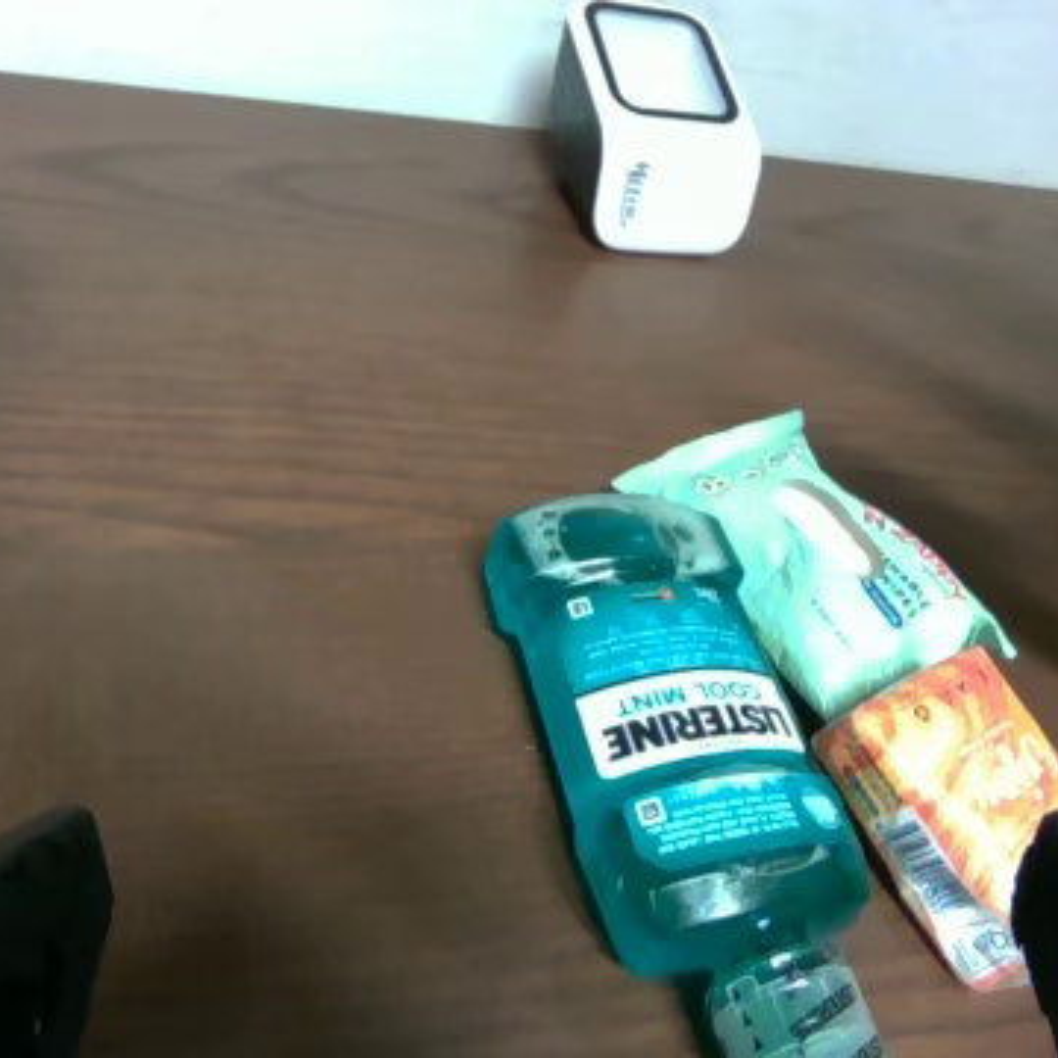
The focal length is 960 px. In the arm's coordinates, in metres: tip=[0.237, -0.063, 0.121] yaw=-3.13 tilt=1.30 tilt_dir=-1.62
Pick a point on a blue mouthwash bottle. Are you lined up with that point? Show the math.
Blue mouthwash bottle: at (715, 839)
Going straight down, the gripper lands: below the image
Gap right in the image ≈ 0.059 m
Gap up in the image ≈ 0.062 m
Image right, in the arm's axes = (cos(yaw), sin(yaw)) = (cos(-3.13), sin(-3.13)) = (-1.000, -0.012)
Image up, in the arm's axes = (-sin(yaw), cos(yaw)) = (0.012, -1.000)
Move = gap right · image right + gap up · image up = 0.059 · (-1.000, -0.012) + 0.062 · (0.012, -1.000) = (-0.058, -0.063) m
Target = tip + move = (0.237, -0.063) + (-0.058, -0.063) = (0.179, -0.126) m
Length of the move = √((-0.058)² + (-0.063)²) = 0.086 m
Lined up (within 0.02 m)? 0.086 ≥ 0.02, so no
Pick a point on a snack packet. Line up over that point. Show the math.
Snack packet: at (950, 774)
Going straight down, the gripper lands: below the image
Gap right in the image ≈ 0.123 m
Gap up in the image ≈ 0.087 m
Image right, in the arm's axes = (cos(yaw), sin(yaw)) = (cos(-3.13), sin(-3.13)) = (-1.000, -0.012)
Image up, in the arm's axes = (-sin(yaw), cos(yaw)) = (0.012, -1.000)
Move = gap right · image right + gap up · image up = 0.123 · (-1.000, -0.012) + 0.087 · (0.012, -1.000) = (-0.122, -0.088) m
Target = tip + move = (0.237, -0.063) + (-0.122, -0.088) = (0.115, -0.151) m
Length of the move = √((-0.122)² + (-0.088)²) = 0.150 m
Lined up already (within 0.02 m)? 0.150 ≥ 0.02, so no
